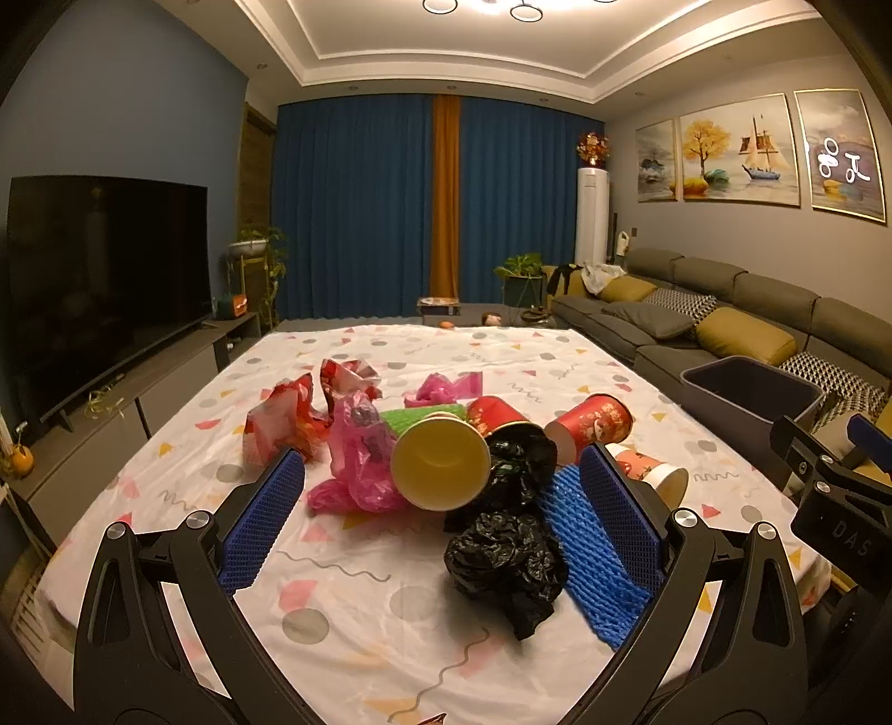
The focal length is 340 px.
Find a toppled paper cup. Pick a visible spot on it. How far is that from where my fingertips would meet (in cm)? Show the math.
Where the fingertips would meet: pixel (441, 443), depth: about 13.1 cm
Toppled paper cup: pixel (441, 466), depth: about 23.4 cm
Ahead = object depth - fingertip depth = 23.4 - 13.1 = 10.3 cm
Right of the fingertips: about -0.1 cm
Down from the fingertips: about 4.5 cm
Distance = sqrt(ahead^2 + right^2 + down^2) = sqrt(10.3^2 + (-0.1)^2 + 4.5^2) = 11.2 cm
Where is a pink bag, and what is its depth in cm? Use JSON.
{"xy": [357, 462], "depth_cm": 24.7}
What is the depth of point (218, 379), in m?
0.499
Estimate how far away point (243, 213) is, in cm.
237.4
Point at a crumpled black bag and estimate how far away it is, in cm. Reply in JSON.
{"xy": [504, 552], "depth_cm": 17.3}
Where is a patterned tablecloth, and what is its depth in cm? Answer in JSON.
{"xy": [363, 630], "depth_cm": 16.0}
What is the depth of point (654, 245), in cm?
256.5
